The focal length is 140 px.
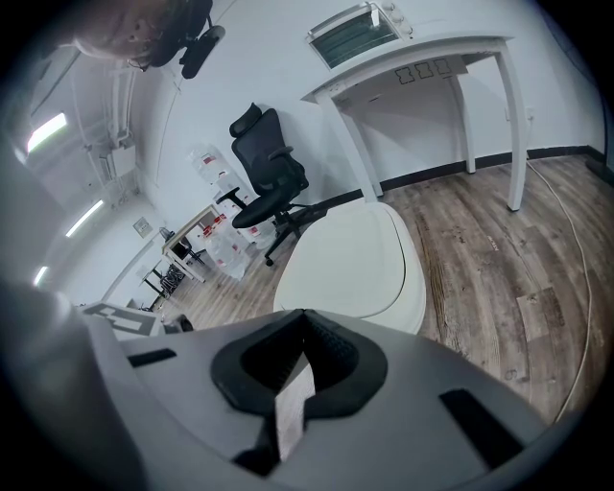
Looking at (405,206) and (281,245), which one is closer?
(405,206)

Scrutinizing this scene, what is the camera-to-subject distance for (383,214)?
0.246 metres

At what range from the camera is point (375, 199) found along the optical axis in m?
0.605

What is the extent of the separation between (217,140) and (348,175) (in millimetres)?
1411

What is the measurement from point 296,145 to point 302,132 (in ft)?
0.374

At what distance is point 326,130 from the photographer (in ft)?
2.994

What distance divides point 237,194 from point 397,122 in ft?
5.171

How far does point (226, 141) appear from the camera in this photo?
120.8 cm

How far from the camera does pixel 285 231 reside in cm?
113.5

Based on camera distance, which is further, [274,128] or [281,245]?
[281,245]

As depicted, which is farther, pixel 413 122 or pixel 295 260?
pixel 413 122

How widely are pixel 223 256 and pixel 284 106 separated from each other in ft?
4.430

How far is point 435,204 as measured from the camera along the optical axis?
2.181ft

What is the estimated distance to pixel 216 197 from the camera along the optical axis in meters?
1.420

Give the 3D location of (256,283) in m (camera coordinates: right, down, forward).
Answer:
(-0.388, 0.340, 1.064)

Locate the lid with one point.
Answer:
(352, 256)

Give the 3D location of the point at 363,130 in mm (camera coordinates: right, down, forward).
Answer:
(392, -755, 826)

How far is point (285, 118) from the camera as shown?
929mm
